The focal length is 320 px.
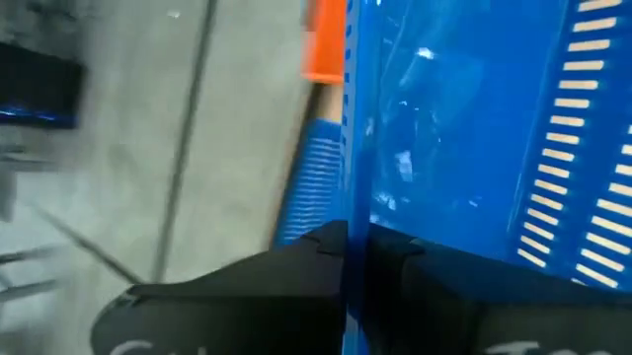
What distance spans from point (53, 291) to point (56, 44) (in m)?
1.98

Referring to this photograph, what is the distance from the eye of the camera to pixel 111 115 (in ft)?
6.91

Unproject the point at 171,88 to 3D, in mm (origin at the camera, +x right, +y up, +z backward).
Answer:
(-810, 507, -1748)

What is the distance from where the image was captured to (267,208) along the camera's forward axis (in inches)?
54.76

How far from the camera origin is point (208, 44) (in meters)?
1.58

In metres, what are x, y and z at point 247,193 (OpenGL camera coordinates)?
(-0.324, -0.061, -1.455)

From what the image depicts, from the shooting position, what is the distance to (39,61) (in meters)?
2.27

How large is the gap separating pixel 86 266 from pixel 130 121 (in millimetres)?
1214

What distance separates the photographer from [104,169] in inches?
85.66

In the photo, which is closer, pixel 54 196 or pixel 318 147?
pixel 318 147

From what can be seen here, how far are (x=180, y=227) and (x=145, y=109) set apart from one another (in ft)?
2.45

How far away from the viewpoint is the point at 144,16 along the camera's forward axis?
1.87m

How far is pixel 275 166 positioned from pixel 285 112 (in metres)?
0.23

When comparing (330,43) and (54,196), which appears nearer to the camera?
(330,43)

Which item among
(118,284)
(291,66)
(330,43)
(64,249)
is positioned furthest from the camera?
(64,249)

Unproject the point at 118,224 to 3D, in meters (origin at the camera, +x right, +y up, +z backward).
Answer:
(-1.310, -0.289, -2.080)

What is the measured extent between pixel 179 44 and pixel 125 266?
54.99 inches

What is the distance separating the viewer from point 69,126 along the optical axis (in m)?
2.44

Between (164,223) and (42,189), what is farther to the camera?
(42,189)

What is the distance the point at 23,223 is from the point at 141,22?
2352 mm

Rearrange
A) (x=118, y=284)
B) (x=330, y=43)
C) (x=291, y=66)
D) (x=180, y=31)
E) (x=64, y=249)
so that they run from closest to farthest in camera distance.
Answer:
(x=330, y=43) < (x=291, y=66) < (x=180, y=31) < (x=118, y=284) < (x=64, y=249)

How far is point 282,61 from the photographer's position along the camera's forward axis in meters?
1.35

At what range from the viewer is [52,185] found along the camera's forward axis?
263.3cm
